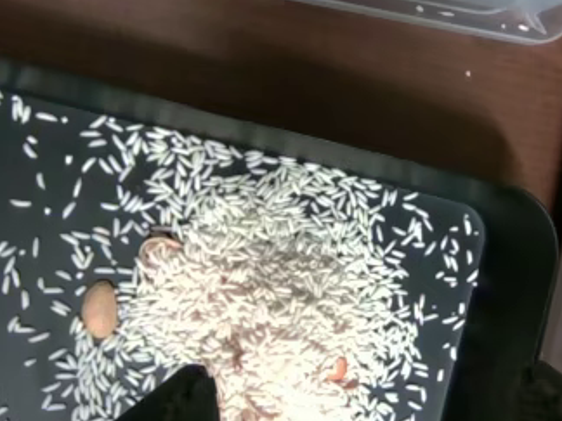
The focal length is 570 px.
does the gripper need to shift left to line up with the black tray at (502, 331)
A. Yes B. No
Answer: B.
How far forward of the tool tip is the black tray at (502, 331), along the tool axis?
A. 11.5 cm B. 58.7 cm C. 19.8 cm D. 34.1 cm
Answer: A.
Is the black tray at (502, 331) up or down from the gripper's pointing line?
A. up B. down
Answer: B.
